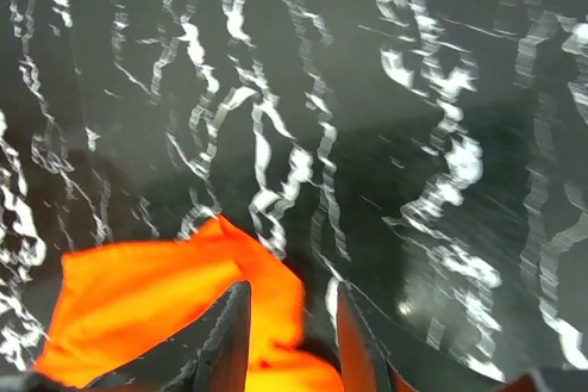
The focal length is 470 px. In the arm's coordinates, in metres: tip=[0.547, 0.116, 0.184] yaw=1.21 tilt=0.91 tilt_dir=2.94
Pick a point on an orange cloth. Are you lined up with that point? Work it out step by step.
Orange cloth: at (129, 296)
Going straight down, the gripper lands at: (343, 268)
Offset right in the picture ≈ -0.144 m
Offset up in the picture ≈ -0.018 m
Picture right, in the arm's axes = (cos(yaw), sin(yaw)) = (cos(1.21), sin(1.21)) = (0.353, 0.936)
Picture up, in the arm's axes = (-sin(yaw), cos(yaw)) = (-0.936, 0.353)
Move = offset right × picture right + offset up × picture up = -0.144 × (0.353, 0.936) + (-0.018) × (-0.936, 0.353) = (-0.034, -0.141) m
Goal = tip + move = (0.547, 0.116) + (-0.034, -0.141) = (0.513, -0.025) m
Length of the move = √((-0.034)² + (-0.141)²) = 0.145 m
Lined up (within 0.02 m)? 0.145 ≥ 0.02, so no
